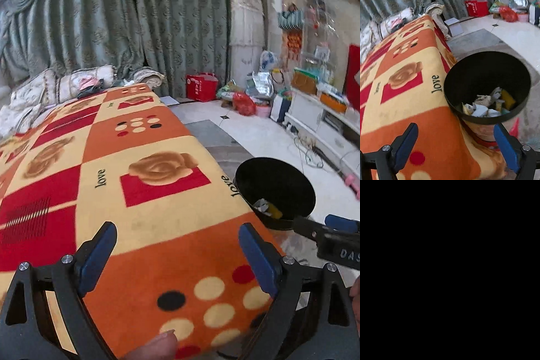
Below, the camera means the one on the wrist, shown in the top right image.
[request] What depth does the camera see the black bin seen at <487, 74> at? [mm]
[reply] 332 millimeters.
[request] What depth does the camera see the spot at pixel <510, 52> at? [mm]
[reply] 941 millimeters.
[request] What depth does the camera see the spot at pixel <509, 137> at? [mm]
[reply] 80 millimeters.
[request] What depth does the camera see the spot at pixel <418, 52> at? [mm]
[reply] 411 millimeters.
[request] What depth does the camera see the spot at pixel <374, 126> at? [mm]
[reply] 261 millimeters.
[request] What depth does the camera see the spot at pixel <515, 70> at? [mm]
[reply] 260 millimeters.
